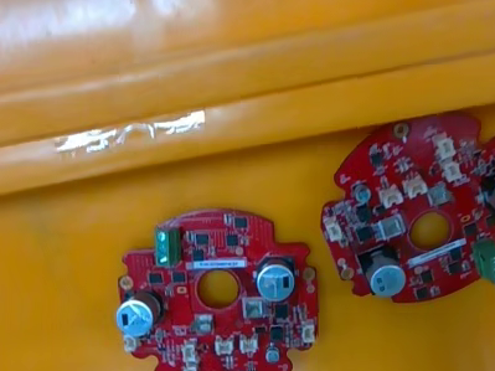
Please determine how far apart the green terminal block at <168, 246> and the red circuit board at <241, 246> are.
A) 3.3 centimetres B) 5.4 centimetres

A) 3.3 centimetres

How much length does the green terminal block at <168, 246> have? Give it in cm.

1.6 centimetres.

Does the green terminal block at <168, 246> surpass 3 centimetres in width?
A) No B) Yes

A) No

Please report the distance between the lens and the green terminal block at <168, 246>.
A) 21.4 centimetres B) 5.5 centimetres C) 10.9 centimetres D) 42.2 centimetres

A) 21.4 centimetres

